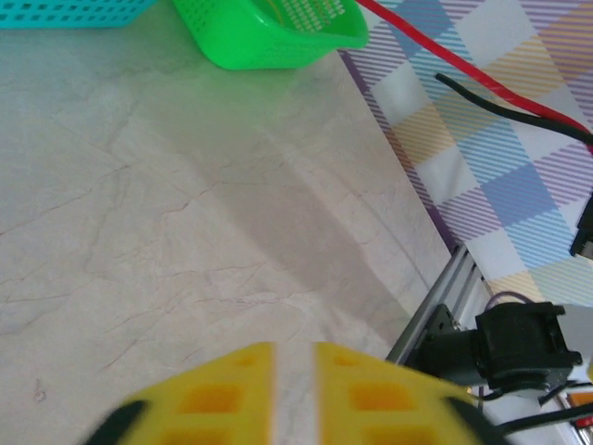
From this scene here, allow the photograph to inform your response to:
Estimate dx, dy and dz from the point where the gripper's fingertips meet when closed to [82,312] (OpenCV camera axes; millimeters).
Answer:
(-128, 19, 128)

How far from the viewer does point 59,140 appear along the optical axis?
25.1 centimetres

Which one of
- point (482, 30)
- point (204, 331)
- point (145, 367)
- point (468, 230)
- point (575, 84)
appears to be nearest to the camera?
point (145, 367)

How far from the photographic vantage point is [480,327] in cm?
39.0

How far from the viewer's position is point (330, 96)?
553 millimetres

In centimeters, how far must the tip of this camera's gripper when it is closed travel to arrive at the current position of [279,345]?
22.9

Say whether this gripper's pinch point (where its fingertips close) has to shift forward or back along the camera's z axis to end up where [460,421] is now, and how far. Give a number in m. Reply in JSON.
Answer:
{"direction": "back", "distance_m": 0.036}

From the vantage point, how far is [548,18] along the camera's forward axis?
1.742 feet

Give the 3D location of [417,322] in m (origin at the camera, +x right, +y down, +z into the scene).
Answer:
(0.164, 0.128, 0.470)

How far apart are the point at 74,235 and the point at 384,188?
1.428 feet

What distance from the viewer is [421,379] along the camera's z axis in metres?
0.070

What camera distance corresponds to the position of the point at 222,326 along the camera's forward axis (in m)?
0.281

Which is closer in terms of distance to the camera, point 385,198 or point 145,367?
point 145,367

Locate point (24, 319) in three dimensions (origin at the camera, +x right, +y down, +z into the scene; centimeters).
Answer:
(-14.8, 5.3, 20.0)

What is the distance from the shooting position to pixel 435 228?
63.6 centimetres

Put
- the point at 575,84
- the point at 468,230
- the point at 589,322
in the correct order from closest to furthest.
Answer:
the point at 589,322
the point at 575,84
the point at 468,230

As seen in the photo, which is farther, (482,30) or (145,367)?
(482,30)

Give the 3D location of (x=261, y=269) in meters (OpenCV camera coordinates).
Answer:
(-0.027, 0.041, 0.331)

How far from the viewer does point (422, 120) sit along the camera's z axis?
0.673m

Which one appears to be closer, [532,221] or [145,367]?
[145,367]

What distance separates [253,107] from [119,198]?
207mm

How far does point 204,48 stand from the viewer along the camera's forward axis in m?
0.377

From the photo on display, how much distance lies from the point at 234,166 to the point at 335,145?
0.651ft

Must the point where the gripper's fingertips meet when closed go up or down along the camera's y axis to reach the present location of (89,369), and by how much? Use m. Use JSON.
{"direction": "down", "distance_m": 0.050}

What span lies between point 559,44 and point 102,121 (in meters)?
0.628

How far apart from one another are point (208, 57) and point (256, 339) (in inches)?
11.44
